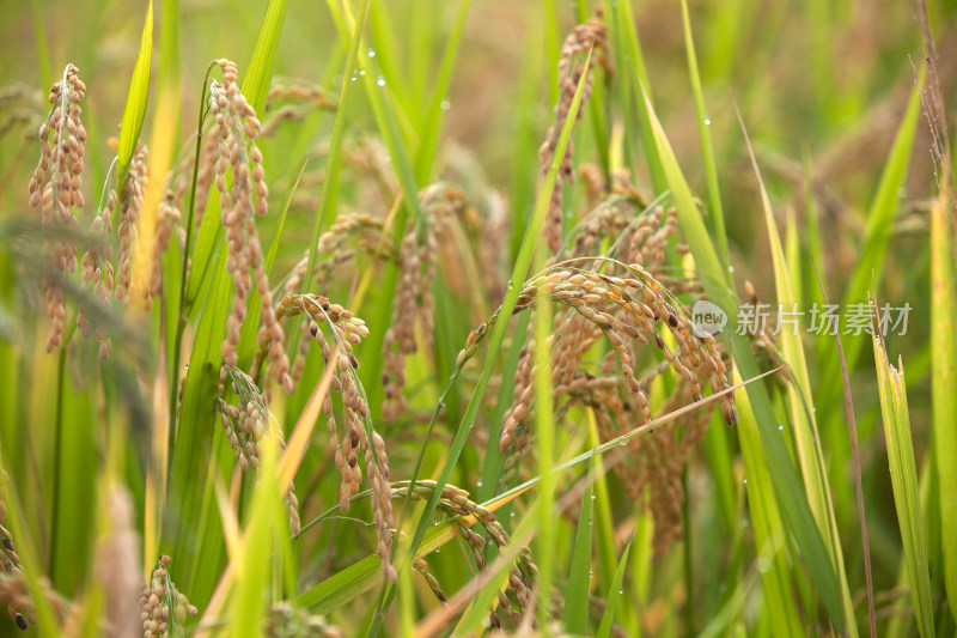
A straight line from the clump of rice stalks @ (243,218) to the blade of grass @ (756,390) would be 30 centimeters long.
